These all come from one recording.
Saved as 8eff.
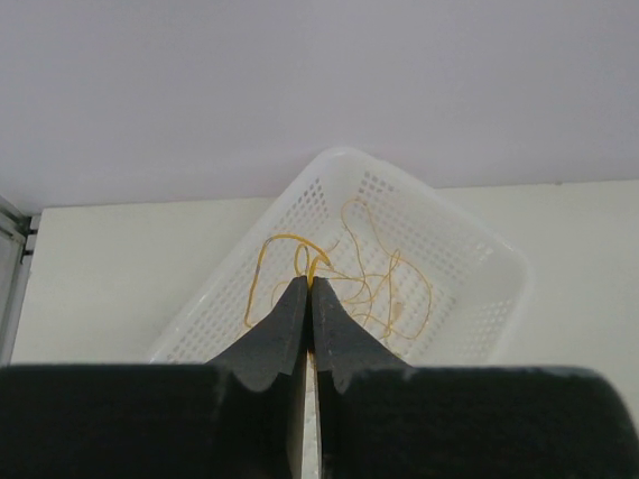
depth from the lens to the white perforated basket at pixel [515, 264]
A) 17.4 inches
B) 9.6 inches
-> A
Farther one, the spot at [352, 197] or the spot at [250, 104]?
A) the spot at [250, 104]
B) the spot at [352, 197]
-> B
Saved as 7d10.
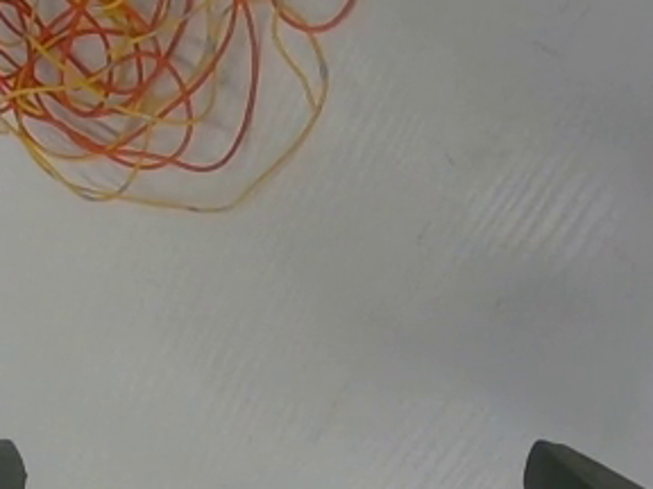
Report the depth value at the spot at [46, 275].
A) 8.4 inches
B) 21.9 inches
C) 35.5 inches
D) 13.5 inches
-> D
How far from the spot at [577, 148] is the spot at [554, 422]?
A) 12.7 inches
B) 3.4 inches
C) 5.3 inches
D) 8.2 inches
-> B
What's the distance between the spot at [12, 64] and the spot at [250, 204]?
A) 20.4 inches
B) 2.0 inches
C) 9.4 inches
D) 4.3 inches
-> D
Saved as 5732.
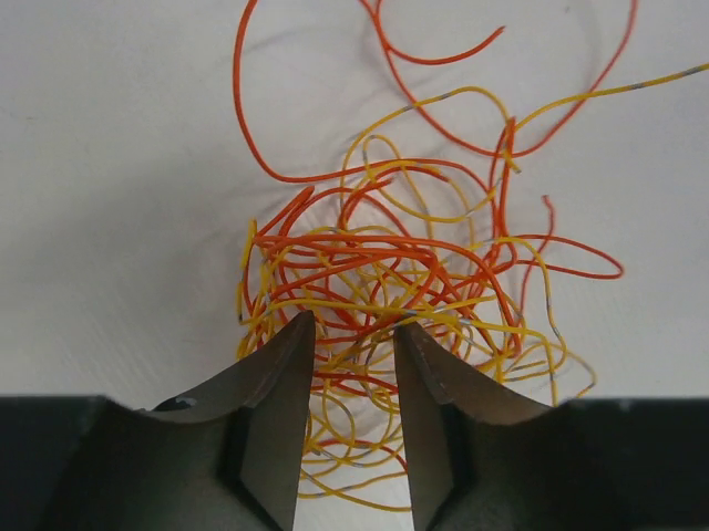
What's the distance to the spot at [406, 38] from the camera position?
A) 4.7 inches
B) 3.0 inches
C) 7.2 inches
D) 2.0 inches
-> C
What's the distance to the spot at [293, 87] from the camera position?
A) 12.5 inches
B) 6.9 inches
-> B
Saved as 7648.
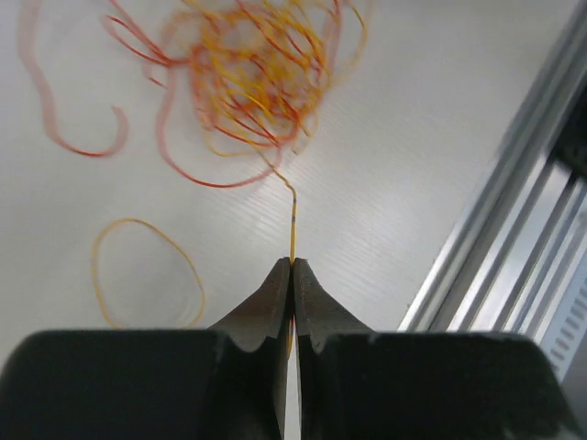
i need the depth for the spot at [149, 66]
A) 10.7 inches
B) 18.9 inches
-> A
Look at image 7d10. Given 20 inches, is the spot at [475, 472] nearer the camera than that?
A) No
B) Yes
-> B
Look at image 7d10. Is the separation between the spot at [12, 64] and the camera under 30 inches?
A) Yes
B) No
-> A
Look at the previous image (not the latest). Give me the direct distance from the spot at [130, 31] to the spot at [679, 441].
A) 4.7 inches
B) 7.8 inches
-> B
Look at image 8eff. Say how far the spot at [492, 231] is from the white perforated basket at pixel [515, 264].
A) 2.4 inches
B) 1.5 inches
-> B
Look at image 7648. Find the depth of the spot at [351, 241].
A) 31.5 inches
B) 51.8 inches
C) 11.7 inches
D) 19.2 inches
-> C
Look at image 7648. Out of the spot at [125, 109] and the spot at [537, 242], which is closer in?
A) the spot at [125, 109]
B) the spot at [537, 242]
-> A
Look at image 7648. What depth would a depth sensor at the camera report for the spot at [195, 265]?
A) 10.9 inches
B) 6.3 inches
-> A
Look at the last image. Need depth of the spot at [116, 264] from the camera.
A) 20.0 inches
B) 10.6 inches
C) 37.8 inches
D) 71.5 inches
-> B
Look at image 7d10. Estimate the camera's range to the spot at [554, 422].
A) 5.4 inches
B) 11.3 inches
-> B
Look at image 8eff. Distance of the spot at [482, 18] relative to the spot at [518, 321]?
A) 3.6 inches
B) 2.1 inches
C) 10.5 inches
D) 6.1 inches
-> C
